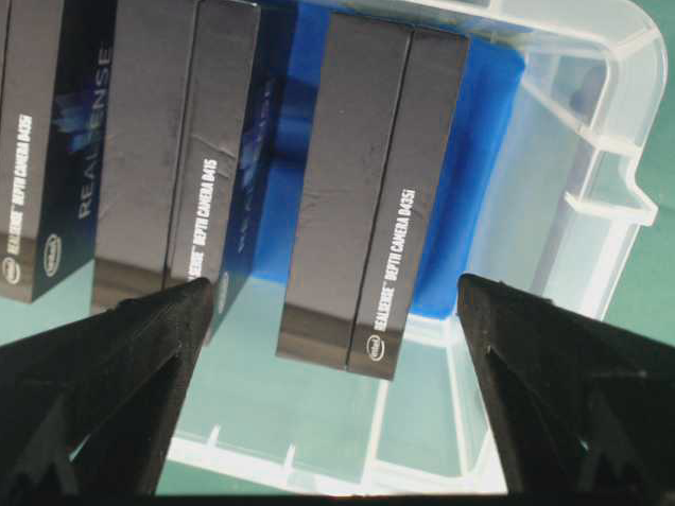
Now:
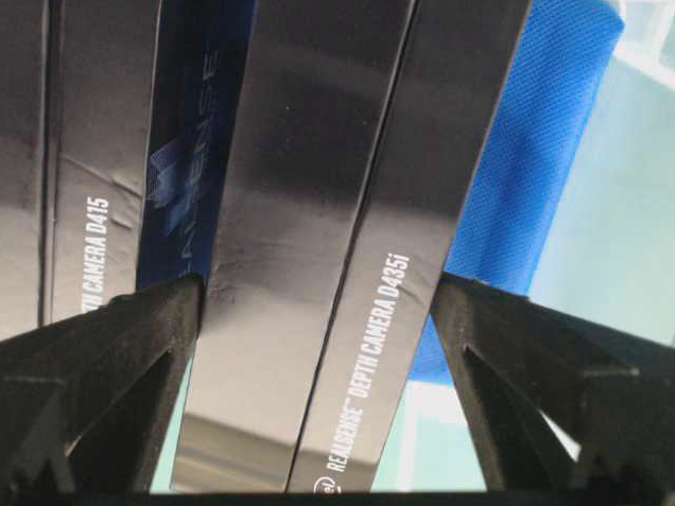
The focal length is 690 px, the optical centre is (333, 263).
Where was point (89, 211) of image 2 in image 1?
[205, 167]
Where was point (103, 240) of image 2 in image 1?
[211, 185]
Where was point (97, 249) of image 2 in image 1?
[207, 190]
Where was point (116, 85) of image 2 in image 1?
[225, 95]
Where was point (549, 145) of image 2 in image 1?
[483, 142]
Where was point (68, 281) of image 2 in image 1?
[188, 210]
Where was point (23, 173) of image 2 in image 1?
[169, 144]
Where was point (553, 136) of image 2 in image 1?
[486, 135]
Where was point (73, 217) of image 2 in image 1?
[195, 171]
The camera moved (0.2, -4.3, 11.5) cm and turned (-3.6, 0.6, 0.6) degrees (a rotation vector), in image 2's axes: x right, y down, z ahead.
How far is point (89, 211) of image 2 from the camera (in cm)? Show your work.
Same point in image 1: (205, 167)
Lens distortion: small
Corrected for the turn = (205, 167) rotated by (3.6, -0.6, -0.6) degrees = (195, 124)
Shift in x = 195 − 89 = 106 px
Pixels from centre = 195 − 333 = -138 px
Depth = (focal length × move right − pixels from centre × move ahead) ÷ shift = (690 × 0.2 − (-138) × 11.5) ÷ 106 = (138 − (-1587)) ÷ 106 = 1725 ÷ 106 = 16.3 cm
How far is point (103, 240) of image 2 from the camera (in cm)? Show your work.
Same point in image 1: (211, 185)
Lens distortion: small
Corrected for the turn = (211, 185) rotated by (3.6, -0.6, -0.6) degrees = (201, 142)
Shift in x = 201 − 103 = 98 px
Pixels from centre = 201 − 333 = -132 px
Depth = (focal length × move right − pixels from centre × move ahead) ÷ shift = (690 × 0.2 − (-132) × 11.5) ÷ 98 = (138 − (-1518)) ÷ 98 = 1656 ÷ 98 = 16.9 cm
